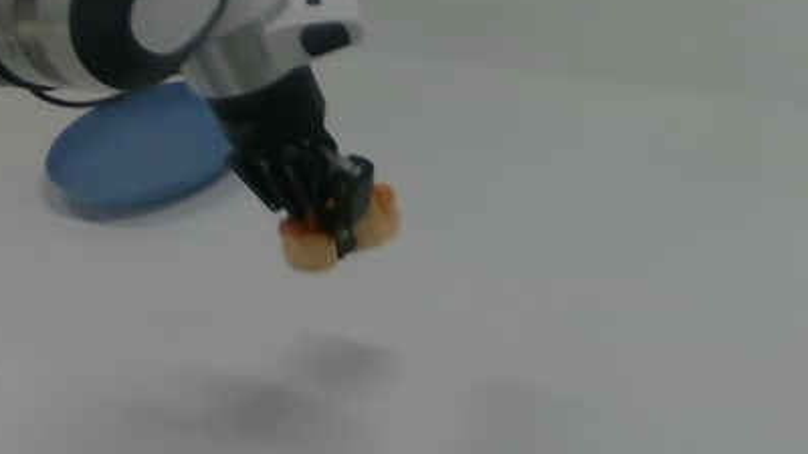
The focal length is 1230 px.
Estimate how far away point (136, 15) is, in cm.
70.8
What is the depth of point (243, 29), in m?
0.807
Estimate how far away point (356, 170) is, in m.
0.887
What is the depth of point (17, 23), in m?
0.714
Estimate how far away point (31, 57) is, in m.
0.723
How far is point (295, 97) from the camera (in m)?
0.860
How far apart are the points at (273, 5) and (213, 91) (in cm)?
7.3
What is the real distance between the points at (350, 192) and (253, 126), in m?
0.085
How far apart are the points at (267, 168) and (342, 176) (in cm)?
6.6
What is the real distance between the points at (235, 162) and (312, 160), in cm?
9.0
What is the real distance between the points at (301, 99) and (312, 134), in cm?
2.8
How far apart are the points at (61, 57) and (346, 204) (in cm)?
25.0
